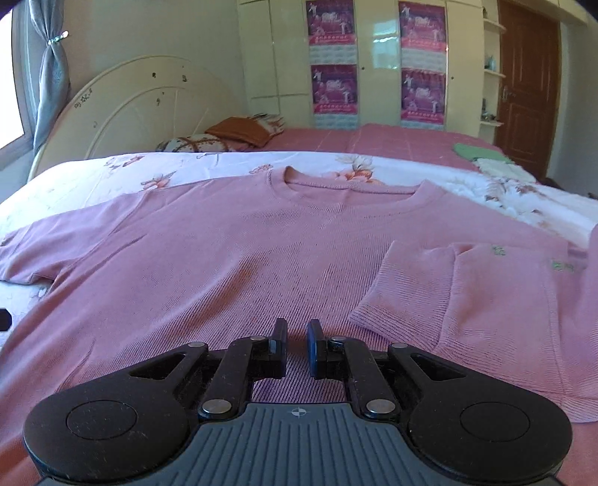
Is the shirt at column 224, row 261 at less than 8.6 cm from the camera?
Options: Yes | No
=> No
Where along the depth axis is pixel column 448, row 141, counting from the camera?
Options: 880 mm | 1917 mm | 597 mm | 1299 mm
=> 1299 mm
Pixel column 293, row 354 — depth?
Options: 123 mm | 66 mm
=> 123 mm
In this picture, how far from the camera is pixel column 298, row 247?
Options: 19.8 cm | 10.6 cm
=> 19.8 cm
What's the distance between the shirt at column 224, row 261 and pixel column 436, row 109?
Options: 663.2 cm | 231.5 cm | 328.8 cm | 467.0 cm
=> 231.5 cm
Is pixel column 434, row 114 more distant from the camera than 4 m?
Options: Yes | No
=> No
